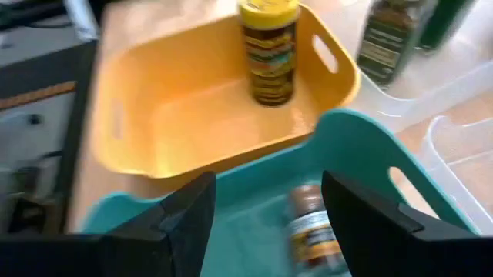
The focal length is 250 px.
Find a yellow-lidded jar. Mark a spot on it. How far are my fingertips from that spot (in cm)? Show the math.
Where the fingertips would meet: at (269, 181), depth ≈ 10.9 cm
Yellow-lidded jar: at (269, 48), depth ≈ 21.9 cm
Forward = object depth − fingertip depth = 21.9 − 10.9 = 11.0 cm
Right of the fingertips ≈ 1.0 cm
Down from the fingertips ≈ -9.8 cm
Total distance = √(forward² + right² + down²) = √(11.0² + 1.0² + (-9.8)²) = 14.8 cm
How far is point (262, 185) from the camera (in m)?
0.217
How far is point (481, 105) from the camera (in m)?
0.249
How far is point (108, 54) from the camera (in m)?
0.388
